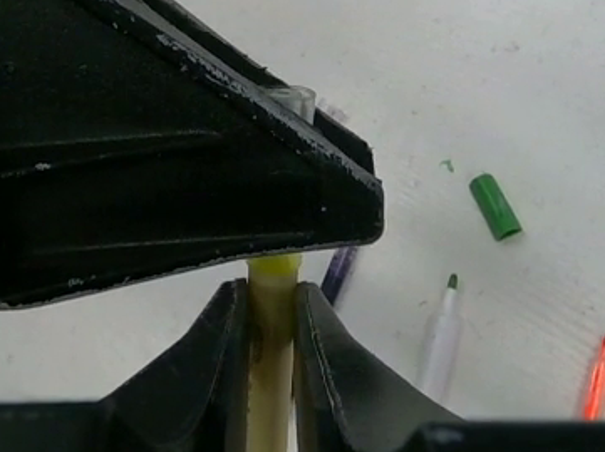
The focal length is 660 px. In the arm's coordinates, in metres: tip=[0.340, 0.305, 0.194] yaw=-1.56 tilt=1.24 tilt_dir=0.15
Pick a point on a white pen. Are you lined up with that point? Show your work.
White pen: pixel (443, 325)
Spot straight below the gripper: (270, 268)
Gap right in the image ≈ 0.012 m
Gap up in the image ≈ 0.008 m, after correcting for the viewing angle (in raw pixels, the point is below the landing spot)
Image right, in the arm's axes = (cos(yaw), sin(yaw)) = (cos(-1.56), sin(-1.56)) = (0.011, -1.000)
Image up, in the arm's axes = (-sin(yaw), cos(yaw)) = (1.000, 0.011)
Move = gap right × image right + gap up × image up = 0.012 × (0.011, -1.000) + 0.008 × (1.000, 0.011) = (0.008, -0.012) m
Goal = tip + move = (0.340, 0.305) + (0.008, -0.012) = (0.348, 0.293) m
Length of the move = √(0.008² + (-0.012)²) = 0.014 m
Lined up (within 0.02 m)? 0.014 < 0.02, so yes
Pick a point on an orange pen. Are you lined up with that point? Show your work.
Orange pen: pixel (600, 375)
Spot straight below the gripper: (270, 268)
Gap right in the image ≈ 0.074 m
Gap up in the image ≈ -0.016 m
Image right, in the arm's axes = (cos(yaw), sin(yaw)) = (cos(-1.56), sin(-1.56)) = (0.011, -1.000)
Image up, in the arm's axes = (-sin(yaw), cos(yaw)) = (1.000, 0.011)
Move = gap right × image right + gap up × image up = 0.074 × (0.011, -1.000) + (-0.016) × (1.000, 0.011) = (-0.015, -0.074) m
Goal = tip + move = (0.340, 0.305) + (-0.015, -0.074) = (0.325, 0.231) m
Length of the move = √((-0.015)² + (-0.074)²) = 0.076 m
Lined up (within 0.02 m)? 0.076 ≥ 0.02, so no
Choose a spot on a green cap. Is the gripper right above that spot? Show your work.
Green cap: pixel (503, 221)
Spot straight below the gripper: (270, 268)
Gap right in the image ≈ 0.043 m
Gap up in the image ≈ 0.053 m
Image right, in the arm's axes = (cos(yaw), sin(yaw)) = (cos(-1.56), sin(-1.56)) = (0.011, -1.000)
Image up, in the arm's axes = (-sin(yaw), cos(yaw)) = (1.000, 0.011)
Move = gap right × image right + gap up × image up = 0.043 × (0.011, -1.000) + 0.053 × (1.000, 0.011) = (0.053, -0.042) m
Goal = tip + move = (0.340, 0.305) + (0.053, -0.042) = (0.393, 0.263) m
Length of the move = √(0.053² + (-0.042)²) = 0.068 m
Lined up (within 0.02 m)? 0.068 ≥ 0.02, so no
